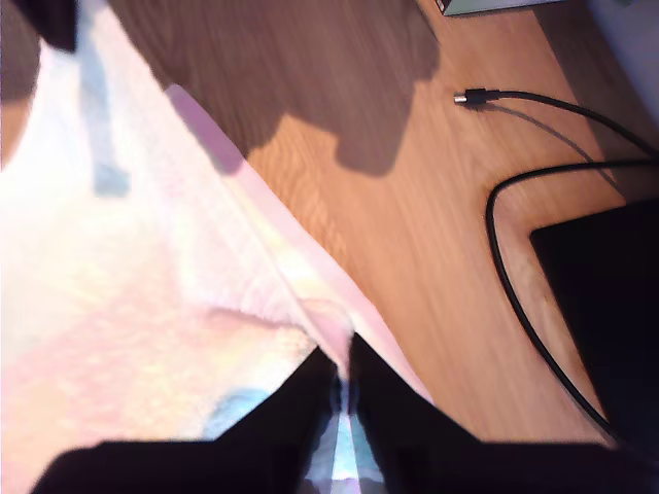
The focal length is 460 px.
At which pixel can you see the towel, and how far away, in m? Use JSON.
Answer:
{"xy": [135, 289], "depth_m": 0.187}

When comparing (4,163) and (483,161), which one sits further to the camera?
(483,161)

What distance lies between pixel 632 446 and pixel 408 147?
20.4cm

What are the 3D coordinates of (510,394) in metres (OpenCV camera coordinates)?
(0.091, 0.076, 0.245)

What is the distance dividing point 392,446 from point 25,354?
15.5cm

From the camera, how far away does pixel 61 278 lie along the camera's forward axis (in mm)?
181

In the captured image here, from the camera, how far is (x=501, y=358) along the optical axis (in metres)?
0.250

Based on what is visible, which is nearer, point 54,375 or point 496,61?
point 54,375

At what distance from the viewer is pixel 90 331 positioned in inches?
7.04

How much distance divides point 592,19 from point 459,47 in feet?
0.441

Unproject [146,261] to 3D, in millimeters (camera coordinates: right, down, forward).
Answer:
(-77, 5, 191)

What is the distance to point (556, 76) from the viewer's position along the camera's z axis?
0.331 meters

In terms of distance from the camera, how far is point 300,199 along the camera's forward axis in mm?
246

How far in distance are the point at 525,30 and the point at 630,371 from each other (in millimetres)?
240

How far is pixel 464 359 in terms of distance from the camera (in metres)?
0.244

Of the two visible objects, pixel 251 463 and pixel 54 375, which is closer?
pixel 251 463

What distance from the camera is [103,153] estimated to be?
19.4 centimetres

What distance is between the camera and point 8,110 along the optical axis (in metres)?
0.219
